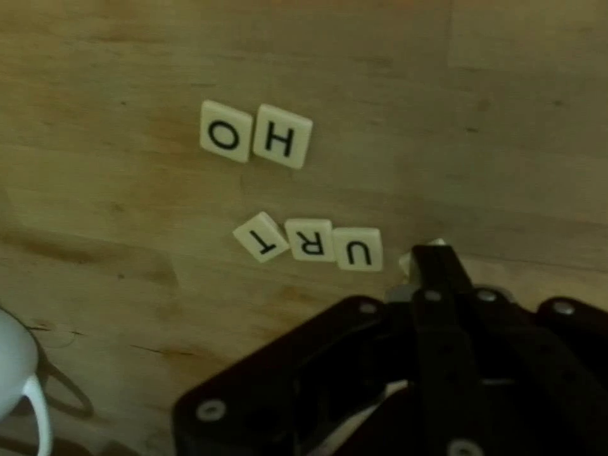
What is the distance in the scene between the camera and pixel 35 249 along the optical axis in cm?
25.3

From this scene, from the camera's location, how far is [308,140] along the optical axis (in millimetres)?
159

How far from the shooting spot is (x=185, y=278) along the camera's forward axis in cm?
22.9

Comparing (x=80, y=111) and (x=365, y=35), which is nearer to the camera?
(x=365, y=35)

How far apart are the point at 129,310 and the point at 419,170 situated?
0.181 metres

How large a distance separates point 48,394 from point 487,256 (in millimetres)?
335

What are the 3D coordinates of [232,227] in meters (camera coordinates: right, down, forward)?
(-0.030, 0.000, 0.199)

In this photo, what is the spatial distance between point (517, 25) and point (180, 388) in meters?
0.266

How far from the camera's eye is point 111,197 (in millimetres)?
212

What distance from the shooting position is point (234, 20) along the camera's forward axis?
5.79 inches

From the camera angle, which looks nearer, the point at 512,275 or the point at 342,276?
the point at 512,275

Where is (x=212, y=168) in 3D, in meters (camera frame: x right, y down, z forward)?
(-0.035, -0.023, 0.184)

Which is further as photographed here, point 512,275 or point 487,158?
point 512,275

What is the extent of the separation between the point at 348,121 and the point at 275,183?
1.56 inches

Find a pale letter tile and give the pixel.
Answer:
(405, 263)

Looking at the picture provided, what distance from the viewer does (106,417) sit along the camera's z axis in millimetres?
350

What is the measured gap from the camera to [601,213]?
0.142 m

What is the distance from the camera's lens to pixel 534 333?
0.321ft
